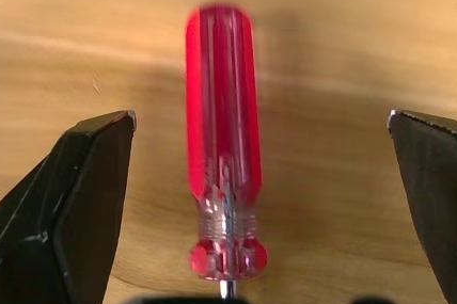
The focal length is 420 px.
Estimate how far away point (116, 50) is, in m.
0.14
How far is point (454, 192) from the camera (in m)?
0.08
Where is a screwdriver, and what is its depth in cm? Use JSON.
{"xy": [227, 253], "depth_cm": 10.5}
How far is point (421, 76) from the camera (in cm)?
14.6
